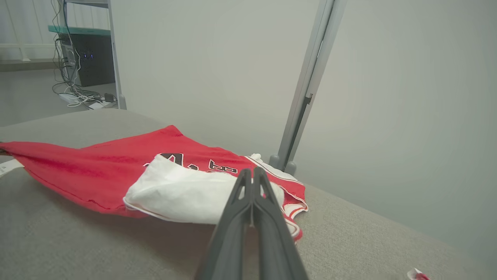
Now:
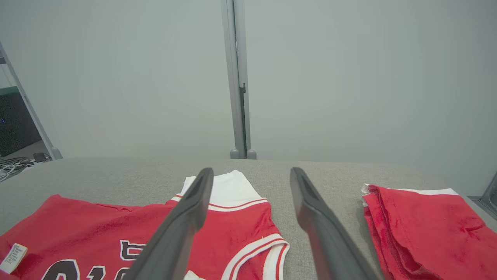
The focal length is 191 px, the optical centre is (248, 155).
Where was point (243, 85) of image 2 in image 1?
[309, 96]
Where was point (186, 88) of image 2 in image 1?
[251, 80]
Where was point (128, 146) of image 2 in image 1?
[181, 116]
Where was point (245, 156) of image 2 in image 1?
[284, 166]
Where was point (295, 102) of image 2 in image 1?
[359, 130]
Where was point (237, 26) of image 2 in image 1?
[326, 33]
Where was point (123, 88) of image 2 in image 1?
[195, 62]
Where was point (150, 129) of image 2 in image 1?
[205, 108]
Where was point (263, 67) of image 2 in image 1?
[338, 84]
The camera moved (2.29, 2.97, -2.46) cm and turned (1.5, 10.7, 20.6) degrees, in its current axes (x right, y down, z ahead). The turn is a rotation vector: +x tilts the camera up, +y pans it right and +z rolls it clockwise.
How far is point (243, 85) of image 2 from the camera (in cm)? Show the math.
In image 1: (309, 96)
Lens distortion: small
With the camera's turn undone = (309, 96) rotated by (-1.5, -10.7, -20.6) degrees = (249, 92)
Parallax in y = 92 - 85 = 7 px, too small to triangulate
Estimated depth ~ 68.2 cm
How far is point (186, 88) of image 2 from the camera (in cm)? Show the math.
In image 1: (251, 80)
Lens distortion: small
With the camera's turn undone = (251, 80) rotated by (-1.5, -10.7, -20.6) degrees = (190, 94)
Parallax in y = 94 - 88 = 6 px, too small to triangulate
Estimated depth ~ 71.5 cm
